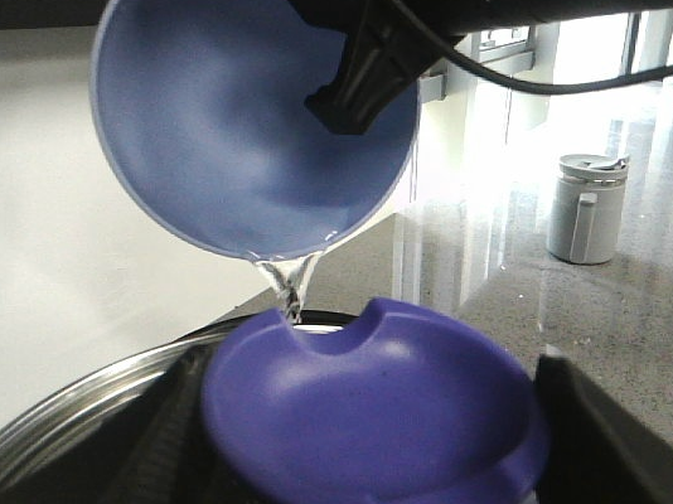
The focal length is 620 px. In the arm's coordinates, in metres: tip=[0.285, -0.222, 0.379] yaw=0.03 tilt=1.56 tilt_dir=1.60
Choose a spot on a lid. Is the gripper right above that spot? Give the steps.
Lid: pixel (367, 432)
Spot straight below the gripper: (378, 406)
Error right in the image ~ -0.002 m
Error up in the image ~ -0.006 m
Image right, in the arm's axes = (cos(yaw), sin(yaw)) = (cos(0.03), sin(0.03)) = (1.000, 0.030)
Image up, in the arm's axes = (-sin(yaw), cos(yaw)) = (-0.030, 1.000)
Move = error right * image right + error up * image up = -0.002 * (1.000, 0.030) + (-0.006) * (-0.030, 1.000) = (-0.002, -0.006) m
Goal = tip + move = (0.285, -0.222) + (-0.002, -0.006) = (0.283, -0.228) m
Length of the move = sqrt((-0.002)**2 + (-0.006)**2) = 0.006 m
Lined up (within 0.02 m)? 0.006 < 0.02, so yes
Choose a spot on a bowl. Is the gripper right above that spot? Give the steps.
Bowl: pixel (228, 105)
Spot straight below the gripper: (378, 406)
Error right in the image ~ -0.072 m
Error up in the image ~ 0.209 m
Image right, in the arm's axes = (cos(yaw), sin(yaw)) = (cos(0.03), sin(0.03)) = (1.000, 0.030)
Image up, in the arm's axes = (-sin(yaw), cos(yaw)) = (-0.030, 1.000)
Move = error right * image right + error up * image up = -0.072 * (1.000, 0.030) + 0.209 * (-0.030, 1.000) = (-0.078, 0.207) m
Goal = tip + move = (0.285, -0.222) + (-0.078, 0.207) = (0.207, -0.015) m
Length of the move = sqrt((-0.078)**2 + 0.207**2) = 0.221 m
Lined up (within 0.02 m)? 0.221 >= 0.02, so no
